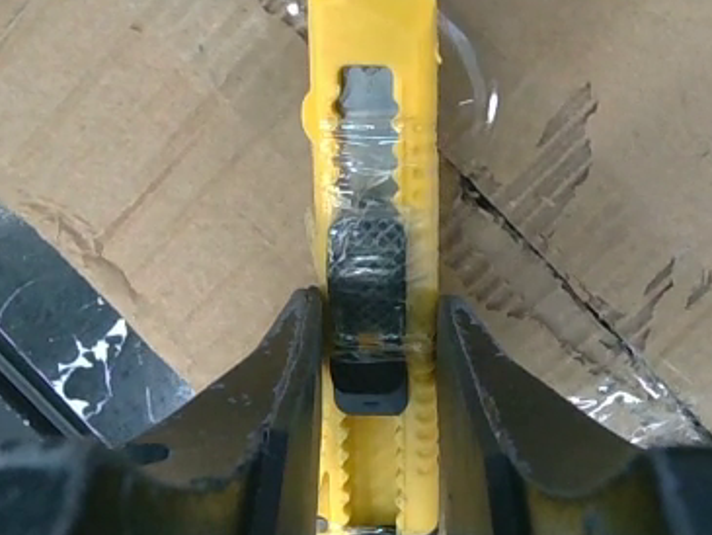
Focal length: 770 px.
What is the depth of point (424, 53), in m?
0.13
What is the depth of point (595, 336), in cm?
15.8
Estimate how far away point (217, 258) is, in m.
0.16
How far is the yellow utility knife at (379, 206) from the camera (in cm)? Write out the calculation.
Actual span ≈ 2.2 cm
Opposite edges: (315, 206), (437, 206)
Span in pixels = 437 − 315 = 122 px
Depth = focal length × actual span ÷ span in pixels = 770 × 2.2 ÷ 122 = 13.9 cm
